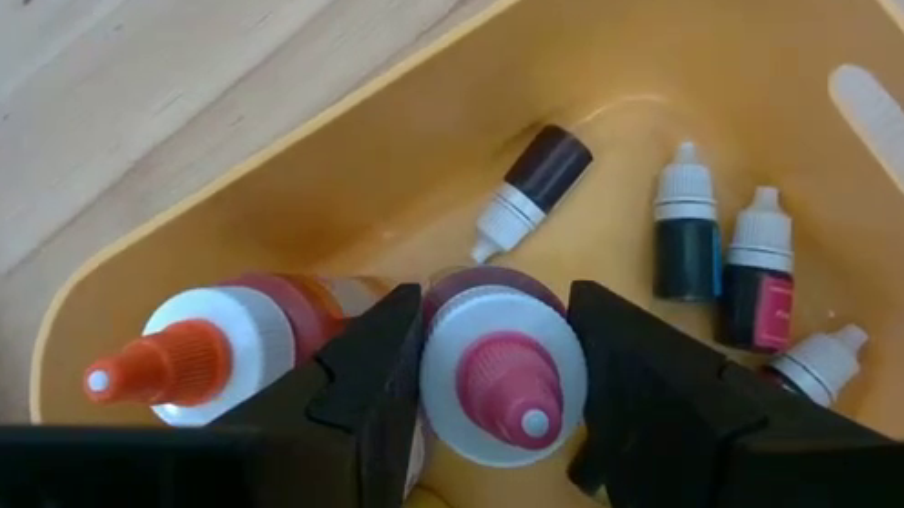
**Question:** How far into the scene is the food coloring bottle seen at (502, 374), counting from the camera?
a) 2.4 centimetres
b) 4.5 centimetres
c) 8.3 centimetres
d) 1.3 centimetres
**Answer:** c

**Question:** Does the food coloring bottle seen at (502, 374) measure less than 1.1 centimetres from side to side?
a) Yes
b) No
**Answer:** b

**Question:** Please give distance of the food coloring bottle seen at (502, 374) from the orange-tipped bottle seen at (192, 355).
a) 5.3 centimetres
b) 7.8 centimetres
**Answer:** a

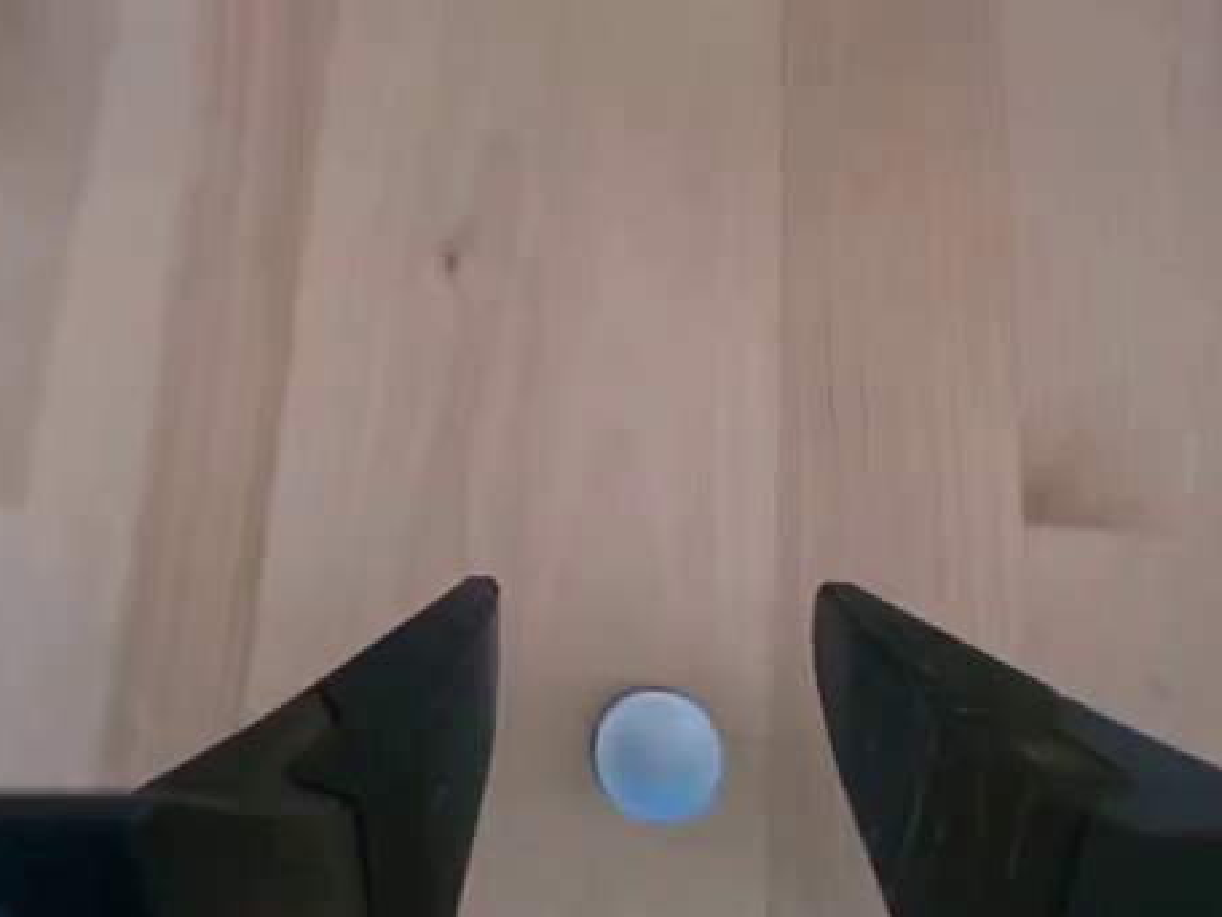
**Question:** How far into the scene is the small bottle, counting from the camera?
a) 14.4 centimetres
b) 22.1 centimetres
**Answer:** a

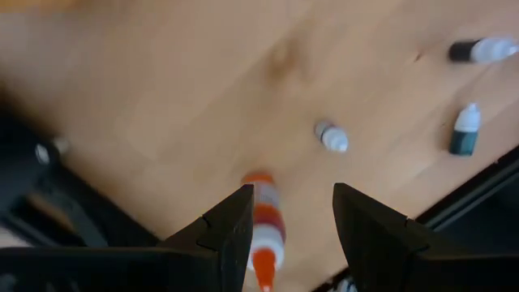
**Question:** How far into the scene is the small white-capped bottle seen at (330, 136), counting from the camera?
a) 11.9 centimetres
b) 21.7 centimetres
**Answer:** b

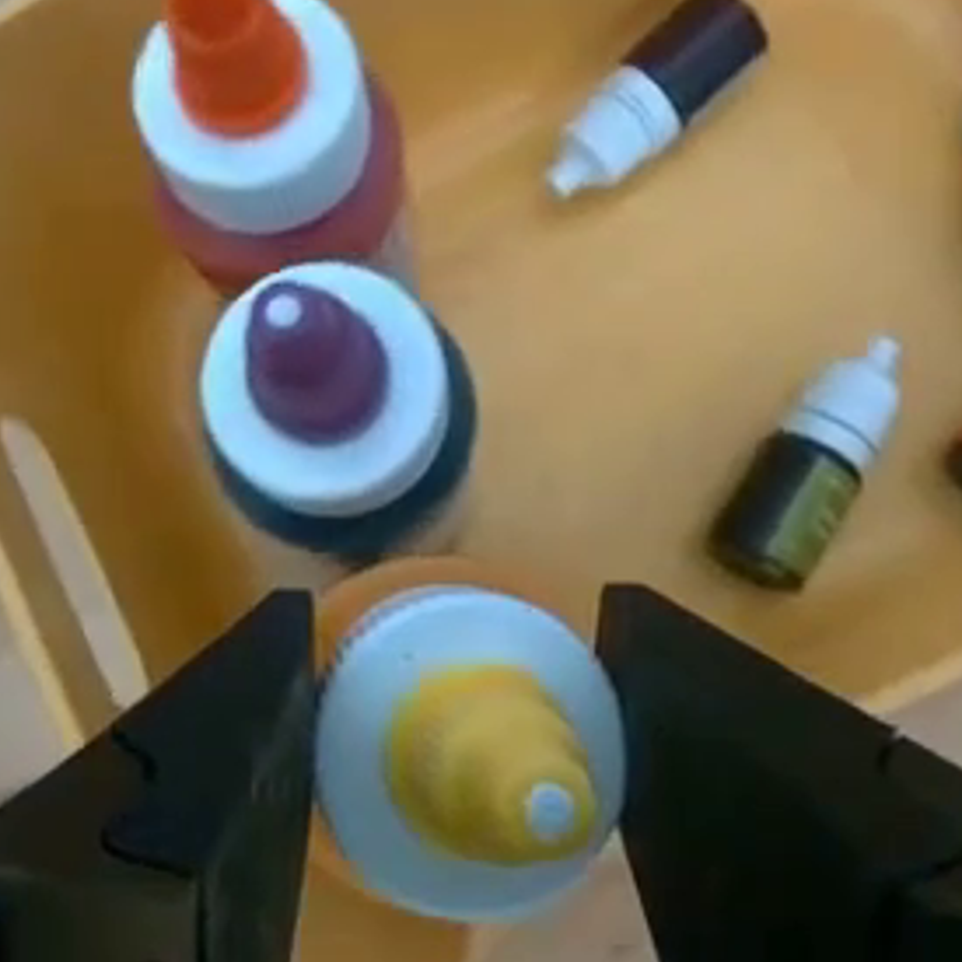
**Question:** How far into the scene is the yellow-capped food coloring bottle, counting from the camera?
a) 8.2 centimetres
b) 17.3 centimetres
c) 36.4 centimetres
**Answer:** a

